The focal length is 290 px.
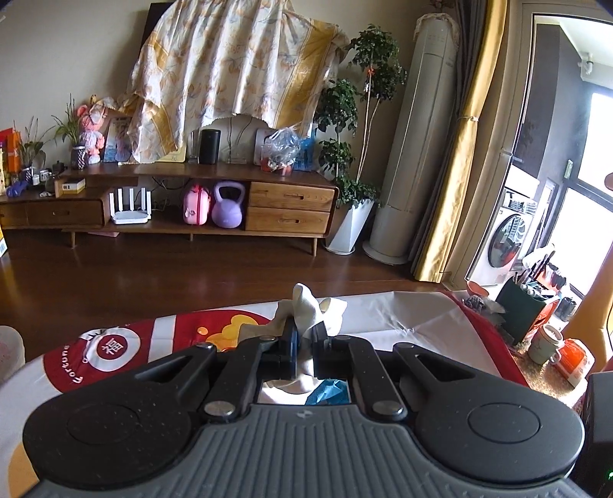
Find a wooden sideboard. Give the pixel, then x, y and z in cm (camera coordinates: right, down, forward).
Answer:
[237, 199], at (-37.0, -31.5, 157.3)

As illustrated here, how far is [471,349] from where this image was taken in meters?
0.511

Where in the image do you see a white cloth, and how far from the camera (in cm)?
(310, 310), 13.3 cm

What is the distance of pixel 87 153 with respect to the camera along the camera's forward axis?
1.257m

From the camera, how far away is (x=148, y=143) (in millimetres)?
1412

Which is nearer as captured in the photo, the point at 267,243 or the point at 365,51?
the point at 365,51

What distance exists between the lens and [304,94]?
5.064 feet

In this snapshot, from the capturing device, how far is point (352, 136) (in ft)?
5.550

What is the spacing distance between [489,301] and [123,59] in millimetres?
2081

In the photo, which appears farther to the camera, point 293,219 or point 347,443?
point 293,219

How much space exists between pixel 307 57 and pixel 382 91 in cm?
50.7

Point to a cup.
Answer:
(546, 343)

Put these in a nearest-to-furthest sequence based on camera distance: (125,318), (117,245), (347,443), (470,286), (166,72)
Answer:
(347,443) → (470,286) → (125,318) → (166,72) → (117,245)

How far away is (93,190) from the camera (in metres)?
1.286

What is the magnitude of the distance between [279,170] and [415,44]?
1274 mm

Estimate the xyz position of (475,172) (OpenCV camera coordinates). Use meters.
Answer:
(1.088, -0.519, 1.522)

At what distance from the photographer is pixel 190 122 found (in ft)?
4.637

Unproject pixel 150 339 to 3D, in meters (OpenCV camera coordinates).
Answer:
(-0.262, 0.145, 0.429)

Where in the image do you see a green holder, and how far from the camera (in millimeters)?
[525, 307], 546 millimeters

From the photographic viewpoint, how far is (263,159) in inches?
64.51

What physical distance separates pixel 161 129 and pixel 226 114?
0.392 m
